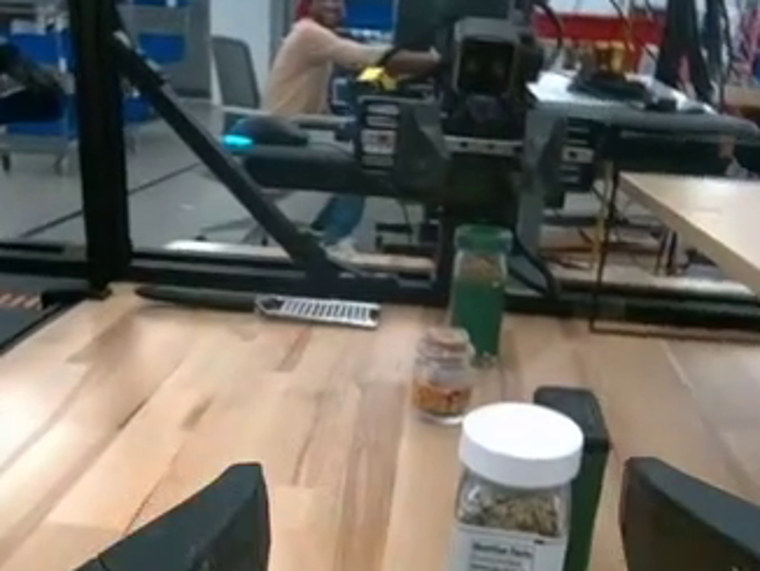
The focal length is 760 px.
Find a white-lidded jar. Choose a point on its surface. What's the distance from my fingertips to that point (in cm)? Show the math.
Where the fingertips would meet: pixel (456, 494), depth ≈ 10.9 cm
White-lidded jar: pixel (509, 544), depth ≈ 27.9 cm
Ahead = object depth − fingertip depth = 27.9 − 10.9 = 17.0 cm
Right of the fingertips ≈ 3.6 cm
Down from the fingertips ≈ 4.7 cm
Straight-line distance = √(ahead² + right² + down²) = √(17.0² + 3.6² + 4.7²) = 18.0 cm
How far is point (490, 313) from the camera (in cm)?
60.3
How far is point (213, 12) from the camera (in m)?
4.284
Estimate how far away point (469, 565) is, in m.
0.287
